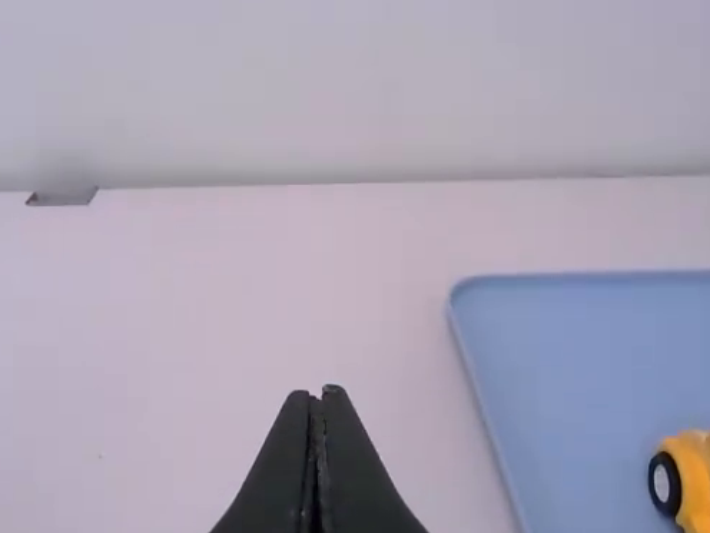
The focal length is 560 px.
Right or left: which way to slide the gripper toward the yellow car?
Right
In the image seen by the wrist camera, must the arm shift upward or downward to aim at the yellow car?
Down
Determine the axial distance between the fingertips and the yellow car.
11.1 centimetres
